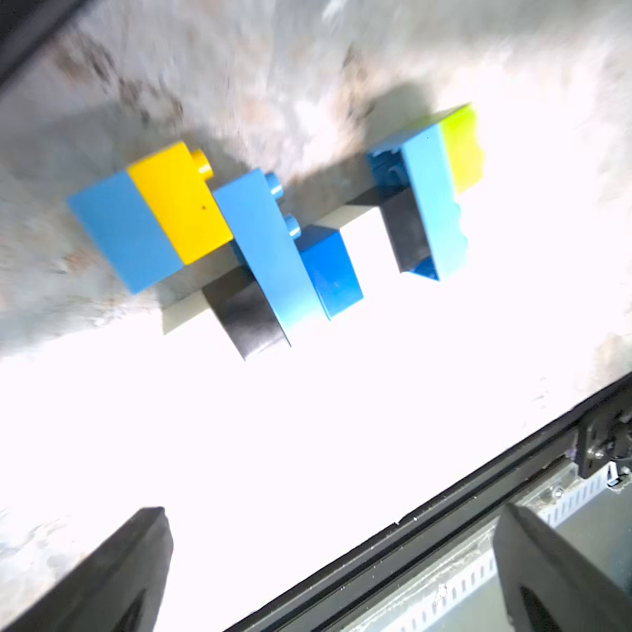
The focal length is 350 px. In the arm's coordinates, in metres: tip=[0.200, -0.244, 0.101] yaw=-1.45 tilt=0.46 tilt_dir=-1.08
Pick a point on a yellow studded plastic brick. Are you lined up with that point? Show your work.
Yellow studded plastic brick: pixel (170, 176)
Where the gripper would land: (250, 374)
Gap right in the picture ≈ -0.027 m
Gap up in the picture ≈ 0.085 m
Picture right, in the arm's axes = (cos(yaw), sin(yaw)) = (cos(-1.45), sin(-1.45)) = (0.121, -0.993)
Picture up, in the arm's axes = (-sin(yaw), cos(yaw)) = (0.993, 0.121)
Move = gap right * picture right + gap up * picture up = -0.027 * (0.121, -0.993) + 0.085 * (0.993, 0.121) = (0.081, 0.037) m
New position = tip + move = (0.200, -0.244) + (0.081, 0.037) = (0.281, -0.207) m
Length of the move = sqrt(0.081^2 + 0.037^2) = 0.089 m
Lined up (within 0.02 m)? 0.089 >= 0.02, so no
